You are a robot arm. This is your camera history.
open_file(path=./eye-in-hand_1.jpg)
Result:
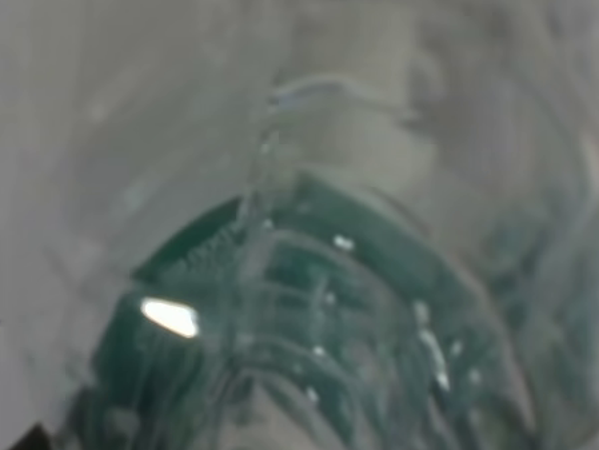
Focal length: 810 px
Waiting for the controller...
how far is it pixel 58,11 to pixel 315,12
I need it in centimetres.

7.4 centimeters.

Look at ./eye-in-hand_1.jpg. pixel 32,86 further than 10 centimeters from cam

Yes.

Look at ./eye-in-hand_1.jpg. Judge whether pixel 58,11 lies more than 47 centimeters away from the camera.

No.

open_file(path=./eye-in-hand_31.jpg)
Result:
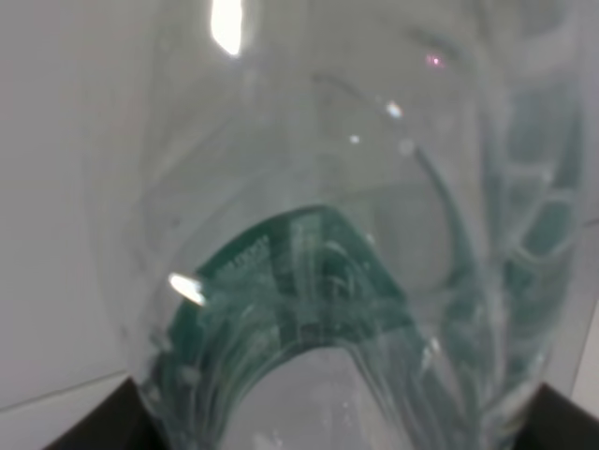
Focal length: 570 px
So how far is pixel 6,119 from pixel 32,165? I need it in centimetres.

1.7 centimeters.

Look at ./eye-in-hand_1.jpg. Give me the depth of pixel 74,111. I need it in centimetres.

23.8 centimeters.

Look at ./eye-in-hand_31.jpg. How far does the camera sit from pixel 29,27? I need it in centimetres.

18.4 centimeters.

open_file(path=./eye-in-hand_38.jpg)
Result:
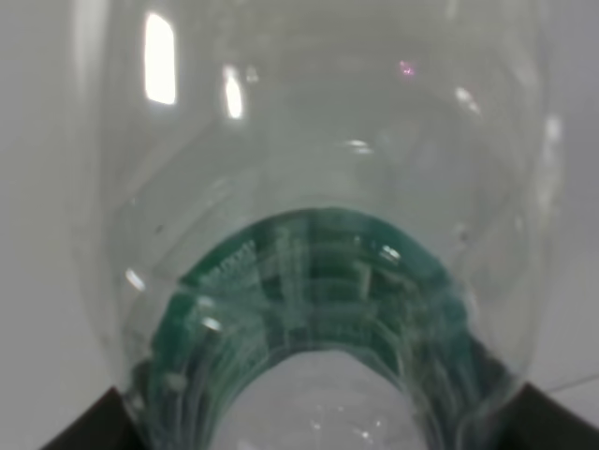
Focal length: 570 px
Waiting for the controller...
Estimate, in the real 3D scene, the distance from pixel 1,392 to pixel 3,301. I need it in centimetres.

4.8 centimeters.

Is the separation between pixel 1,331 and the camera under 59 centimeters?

Yes.

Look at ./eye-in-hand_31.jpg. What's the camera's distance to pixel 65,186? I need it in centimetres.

20.7 centimeters.

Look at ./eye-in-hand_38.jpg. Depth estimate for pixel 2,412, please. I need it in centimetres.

30.2 centimeters.

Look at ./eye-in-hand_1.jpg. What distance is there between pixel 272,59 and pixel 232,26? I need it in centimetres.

1.5 centimeters.

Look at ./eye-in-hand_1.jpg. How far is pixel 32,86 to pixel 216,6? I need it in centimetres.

5.8 centimeters.

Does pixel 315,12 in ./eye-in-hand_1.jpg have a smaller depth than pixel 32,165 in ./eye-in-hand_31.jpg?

No.

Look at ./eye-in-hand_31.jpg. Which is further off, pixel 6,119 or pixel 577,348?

Pixel 577,348.

